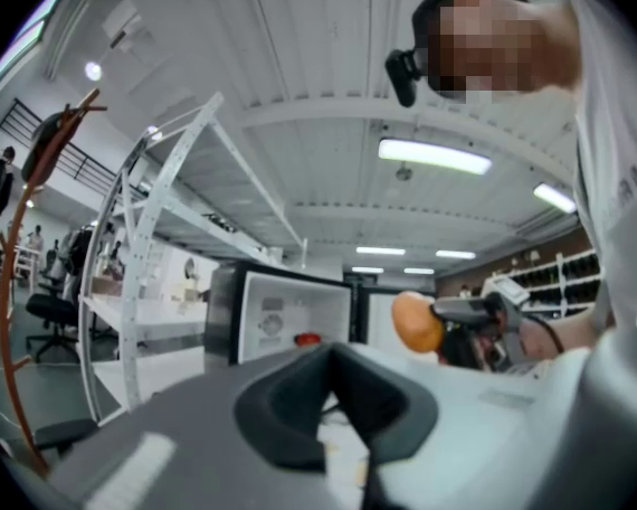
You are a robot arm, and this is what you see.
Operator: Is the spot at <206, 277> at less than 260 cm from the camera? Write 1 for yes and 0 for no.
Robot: 0
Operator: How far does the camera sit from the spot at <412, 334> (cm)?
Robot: It's 18.2 cm away.
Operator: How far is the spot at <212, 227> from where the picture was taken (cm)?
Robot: I'd estimate 66.8 cm.
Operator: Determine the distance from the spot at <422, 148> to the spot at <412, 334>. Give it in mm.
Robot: Best guess: 1700 mm.
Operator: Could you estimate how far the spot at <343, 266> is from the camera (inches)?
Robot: That's 241.5 in.
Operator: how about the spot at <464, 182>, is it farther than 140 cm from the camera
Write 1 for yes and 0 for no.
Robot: 1
